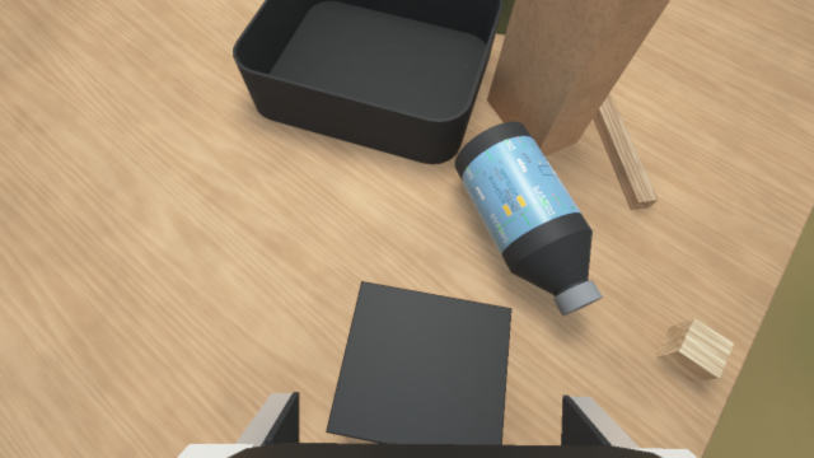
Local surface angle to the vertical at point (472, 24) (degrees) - 0 degrees
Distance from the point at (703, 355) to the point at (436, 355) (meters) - 0.196 m
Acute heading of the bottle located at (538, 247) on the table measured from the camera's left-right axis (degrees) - 68 degrees
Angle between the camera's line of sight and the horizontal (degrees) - 65 degrees
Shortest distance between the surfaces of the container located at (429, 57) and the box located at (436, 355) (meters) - 0.144 m
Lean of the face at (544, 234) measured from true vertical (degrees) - 67 degrees
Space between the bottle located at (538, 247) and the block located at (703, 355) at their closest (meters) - 0.060 m
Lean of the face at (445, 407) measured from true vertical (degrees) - 90 degrees
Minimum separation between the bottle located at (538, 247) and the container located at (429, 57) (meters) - 0.021 m
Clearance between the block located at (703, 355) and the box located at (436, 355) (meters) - 0.128 m
